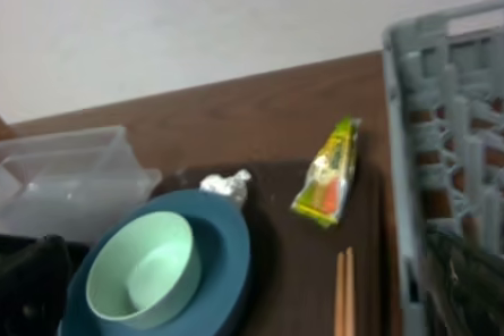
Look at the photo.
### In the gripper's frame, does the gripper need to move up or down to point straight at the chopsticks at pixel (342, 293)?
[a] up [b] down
b

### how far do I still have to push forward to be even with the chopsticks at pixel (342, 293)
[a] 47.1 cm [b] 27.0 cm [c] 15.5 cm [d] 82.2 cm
c

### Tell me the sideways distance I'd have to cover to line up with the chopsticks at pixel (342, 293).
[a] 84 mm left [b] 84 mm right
b

